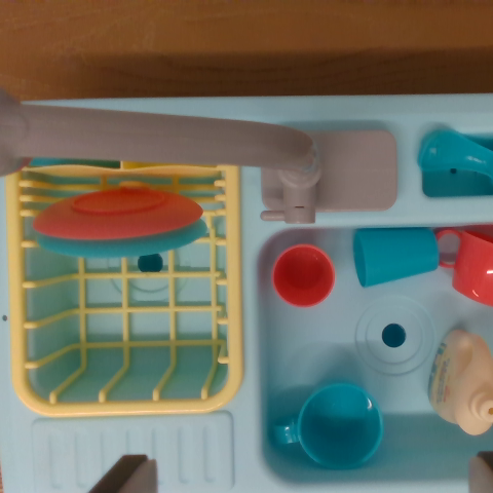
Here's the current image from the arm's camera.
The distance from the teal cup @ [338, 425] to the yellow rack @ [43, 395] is 20.0 cm.
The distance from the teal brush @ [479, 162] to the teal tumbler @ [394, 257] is 8.2 cm.
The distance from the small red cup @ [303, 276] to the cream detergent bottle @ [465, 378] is 13.6 cm.
